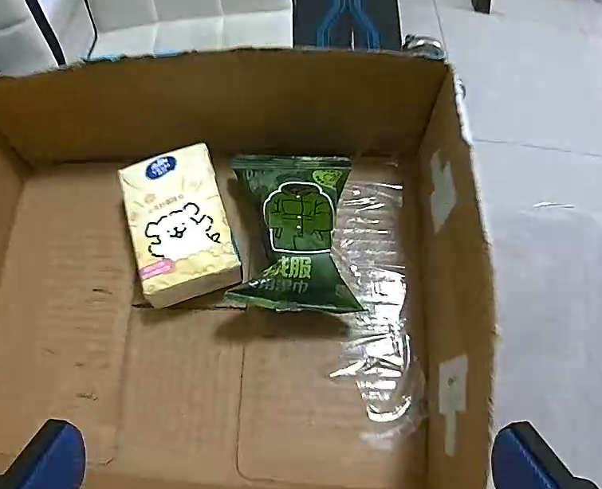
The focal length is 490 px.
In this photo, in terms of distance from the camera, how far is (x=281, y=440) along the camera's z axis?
288 mm

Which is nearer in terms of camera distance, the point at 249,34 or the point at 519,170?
the point at 249,34

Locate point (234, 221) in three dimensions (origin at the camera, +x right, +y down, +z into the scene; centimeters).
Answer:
(-4.6, -1.6, 34.3)

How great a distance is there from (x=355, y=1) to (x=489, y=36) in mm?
488

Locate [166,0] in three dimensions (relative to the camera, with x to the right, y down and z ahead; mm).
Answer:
(-251, -468, 830)

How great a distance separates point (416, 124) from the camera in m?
0.32

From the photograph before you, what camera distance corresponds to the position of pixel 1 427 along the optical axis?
28.8cm

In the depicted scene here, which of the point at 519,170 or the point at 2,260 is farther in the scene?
the point at 519,170

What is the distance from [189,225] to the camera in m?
0.30

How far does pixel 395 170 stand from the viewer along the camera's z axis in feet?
1.16

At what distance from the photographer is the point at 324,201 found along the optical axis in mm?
304

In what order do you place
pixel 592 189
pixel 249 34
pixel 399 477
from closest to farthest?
pixel 399 477
pixel 249 34
pixel 592 189

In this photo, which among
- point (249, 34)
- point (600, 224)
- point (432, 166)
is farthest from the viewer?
point (249, 34)

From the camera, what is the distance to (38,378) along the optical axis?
0.30 meters

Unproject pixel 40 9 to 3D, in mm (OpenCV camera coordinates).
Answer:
(-484, -452, 757)

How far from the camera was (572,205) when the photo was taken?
115.6cm

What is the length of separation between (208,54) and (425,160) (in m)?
0.16

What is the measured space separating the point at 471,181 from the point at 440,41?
134.4 cm

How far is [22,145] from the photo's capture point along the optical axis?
343 millimetres

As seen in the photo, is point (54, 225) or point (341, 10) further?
point (341, 10)

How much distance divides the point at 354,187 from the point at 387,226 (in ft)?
0.12

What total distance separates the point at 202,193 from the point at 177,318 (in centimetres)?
8.6

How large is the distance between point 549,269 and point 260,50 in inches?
9.89
